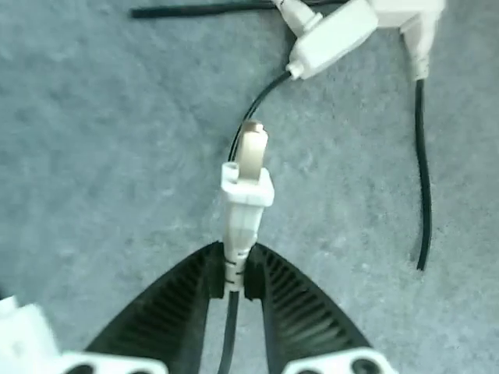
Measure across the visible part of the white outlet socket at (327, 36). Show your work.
Actual size ≈ 2.4 cm
Opposite edges: (317, 22), (341, 57)
Apparent size = √((341 − 317)² + (57 − 22)²) = 42 px
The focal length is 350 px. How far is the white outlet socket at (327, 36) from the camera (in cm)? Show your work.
Distance from the camera = focal length × actual size / apparent size = 350 × 2.4 / 42 = 20.0 cm
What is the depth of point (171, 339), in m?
0.082
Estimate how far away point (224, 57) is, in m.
0.215
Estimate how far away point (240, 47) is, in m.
0.217
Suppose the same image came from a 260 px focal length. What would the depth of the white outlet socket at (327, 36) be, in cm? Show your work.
Distance from the camera = focal length × actual size / apparent size = 260 × 2.4 / 42 = 14.9 cm
